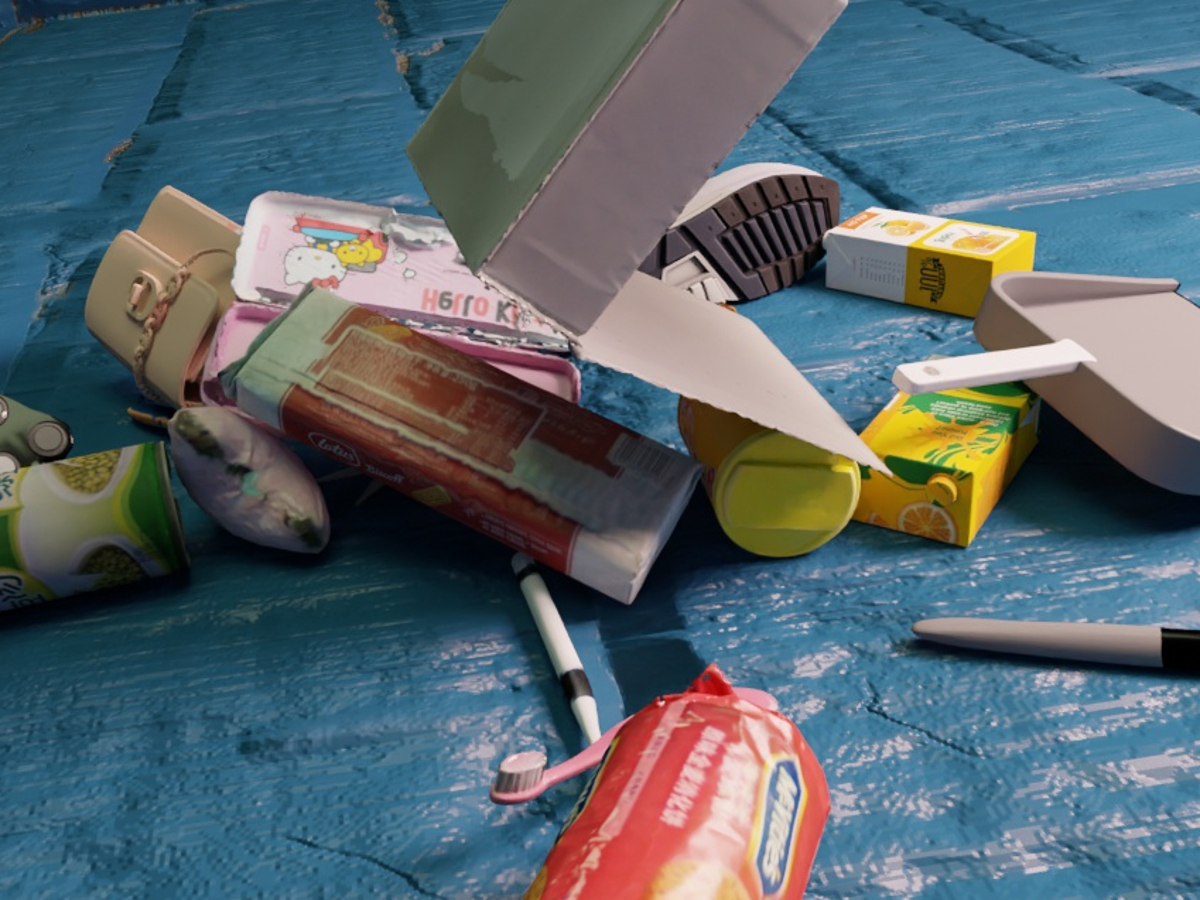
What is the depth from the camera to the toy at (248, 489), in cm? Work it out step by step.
Opposite edges: (173, 414), (323, 549)
Actual size parallel to the image plane ≈ 10.3 cm
Apparent size = sqrt((323 - 173)^2 + (549 - 414)^2) = 202 px
Focal length ≈ 1300 px
Depth = focal length * actual size / apparent size = 1300 * 10.3 / 202 = 66.3 cm
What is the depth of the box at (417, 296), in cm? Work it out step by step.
Opposite edges: (201, 377), (580, 374)
Actual size parallel to the image plane ≈ 20.9 cm
Apparent size = sqrt((580 - 201)^2 + (377 - 374)^2) = 379 px
Depth = focal length * actual size / apparent size = 1300 * 20.9 / 379 = 71.7 cm
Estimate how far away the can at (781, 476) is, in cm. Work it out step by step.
Opposite edges: (677, 424), (860, 496)
Actual size parallel to the image plane ≈ 9.6 cm
Apparent size = sqrt((860 - 677)^2 + (496 - 424)^2) = 197 px
Depth = focal length * actual size / apparent size = 1300 * 9.6 / 197 = 63.4 cm
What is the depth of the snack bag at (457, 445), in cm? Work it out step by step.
Opposite edges: (261, 331), (669, 537)
Actual size parallel to the image plane ≈ 22.0 cm
Apparent size = sqrt((669 - 261)^2 + (537 - 331)^2) = 457 px
Depth = focal length * actual size / apparent size = 1300 * 22.0 / 457 = 62.6 cm
